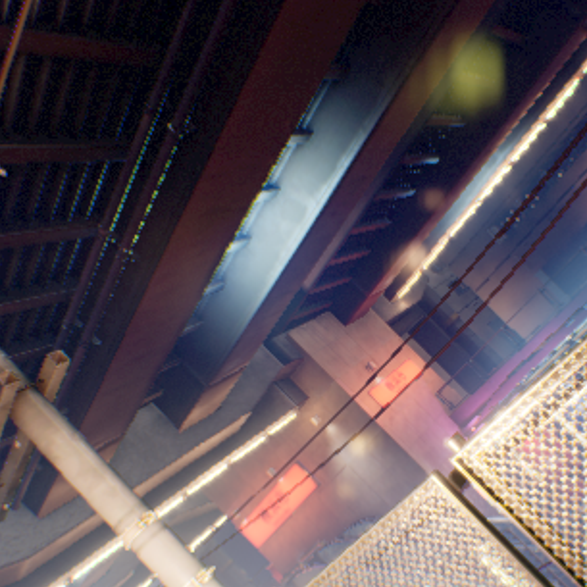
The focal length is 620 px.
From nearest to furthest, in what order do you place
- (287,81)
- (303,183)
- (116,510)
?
1. (116,510)
2. (287,81)
3. (303,183)

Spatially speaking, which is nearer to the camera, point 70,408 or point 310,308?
point 70,408

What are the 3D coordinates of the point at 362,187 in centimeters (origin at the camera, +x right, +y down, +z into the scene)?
(202, -282, 1726)

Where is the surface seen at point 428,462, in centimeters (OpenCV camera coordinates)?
(602, 753, 2598)

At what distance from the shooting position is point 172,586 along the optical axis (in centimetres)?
320

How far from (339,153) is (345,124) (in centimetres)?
68

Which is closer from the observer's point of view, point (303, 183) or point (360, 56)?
point (360, 56)

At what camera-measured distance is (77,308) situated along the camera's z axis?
43.9 ft

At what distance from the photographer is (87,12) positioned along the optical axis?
30.9 feet

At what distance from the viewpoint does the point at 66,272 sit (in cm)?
1314

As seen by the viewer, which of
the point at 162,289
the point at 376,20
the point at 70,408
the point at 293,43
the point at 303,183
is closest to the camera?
the point at 293,43

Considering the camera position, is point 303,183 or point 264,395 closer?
point 303,183

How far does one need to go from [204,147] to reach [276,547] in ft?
88.5

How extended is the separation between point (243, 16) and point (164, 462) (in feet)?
49.0

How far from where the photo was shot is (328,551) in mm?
26767

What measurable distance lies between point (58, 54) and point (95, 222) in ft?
12.4

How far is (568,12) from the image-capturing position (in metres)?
21.6

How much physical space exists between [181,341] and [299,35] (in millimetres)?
12319

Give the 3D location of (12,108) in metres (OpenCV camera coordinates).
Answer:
(-3.83, -2.51, 9.73)

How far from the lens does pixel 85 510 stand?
1826cm

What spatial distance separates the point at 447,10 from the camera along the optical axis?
13212 millimetres

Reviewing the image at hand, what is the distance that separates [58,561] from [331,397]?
12.9 m

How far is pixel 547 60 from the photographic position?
2230cm
